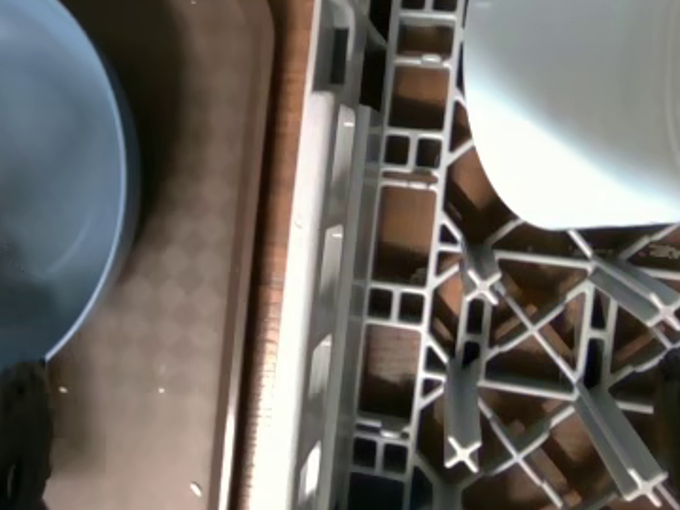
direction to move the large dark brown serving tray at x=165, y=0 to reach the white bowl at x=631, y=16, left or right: right
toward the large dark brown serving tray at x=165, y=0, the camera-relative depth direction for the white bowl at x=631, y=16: farther
